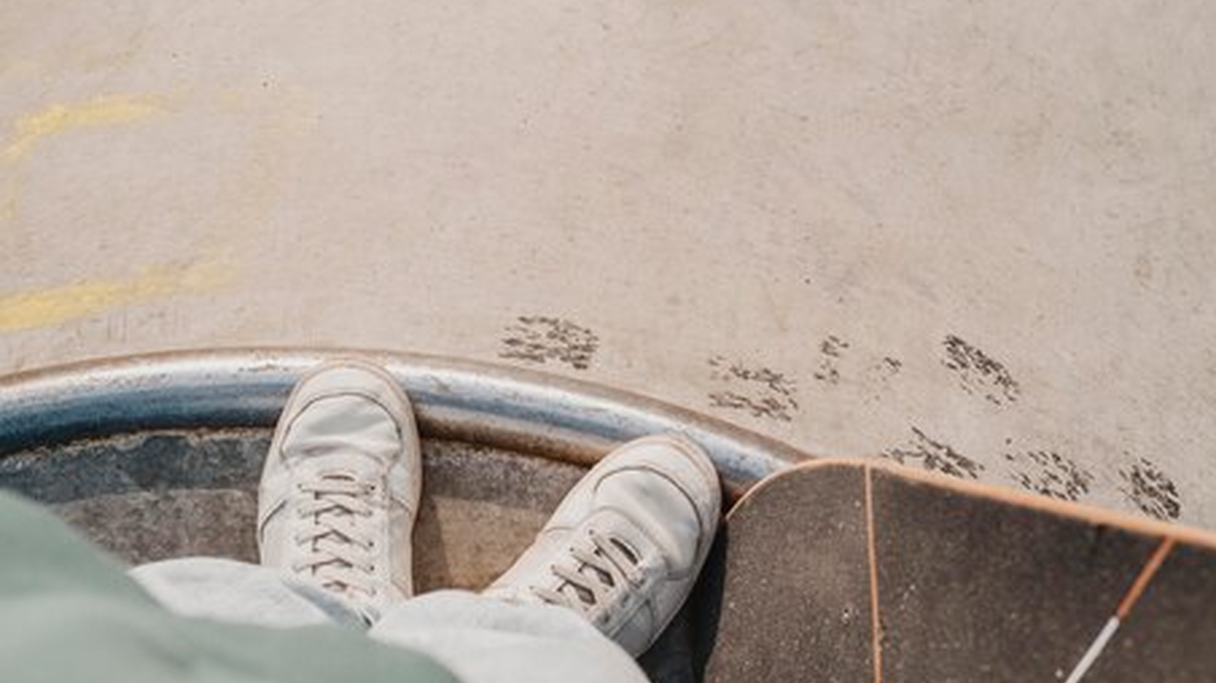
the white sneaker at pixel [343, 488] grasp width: 0.115 m
